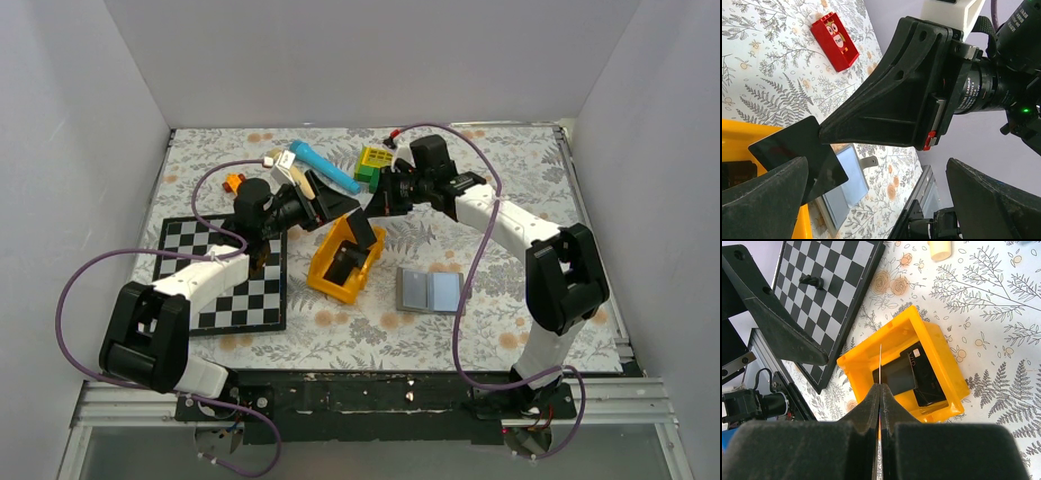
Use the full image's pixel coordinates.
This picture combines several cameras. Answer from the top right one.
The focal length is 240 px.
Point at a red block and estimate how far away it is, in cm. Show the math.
Location: (835, 42)
Edges: (820, 17), (850, 65)
Apparent size = sqrt((850 - 820)**2 + (65 - 17)**2) = 57 px
Real size ~ 10.2 cm
Distance = focal length * real size / apparent size = 240 * 10.2 / 57 = 42.9 cm
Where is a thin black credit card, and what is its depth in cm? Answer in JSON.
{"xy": [789, 146], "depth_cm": 18.4}
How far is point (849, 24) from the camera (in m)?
0.584
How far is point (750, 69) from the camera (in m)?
0.318
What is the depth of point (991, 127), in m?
0.716
